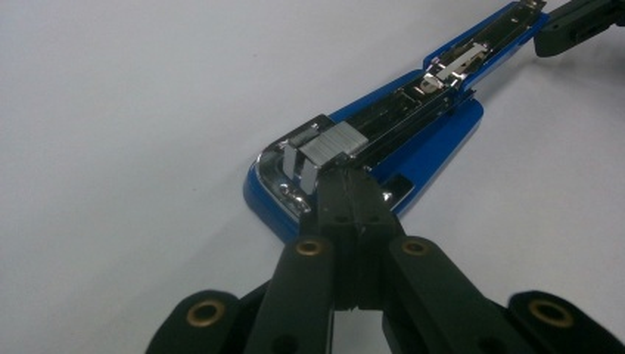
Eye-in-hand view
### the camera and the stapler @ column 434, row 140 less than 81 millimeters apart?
No.

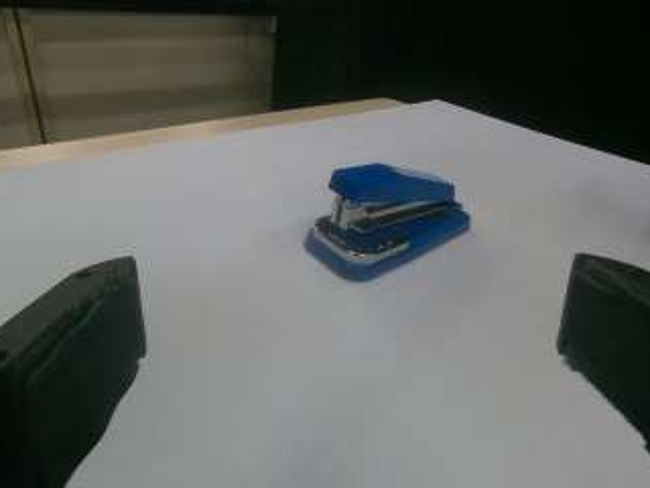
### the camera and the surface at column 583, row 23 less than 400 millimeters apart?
No.

